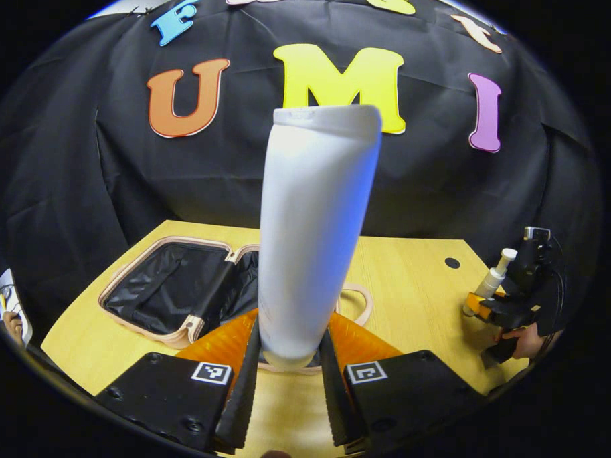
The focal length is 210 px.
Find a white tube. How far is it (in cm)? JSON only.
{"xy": [326, 138], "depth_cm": 5.9}
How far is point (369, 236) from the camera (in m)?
0.614
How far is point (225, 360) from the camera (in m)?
0.077
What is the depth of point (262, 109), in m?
0.466
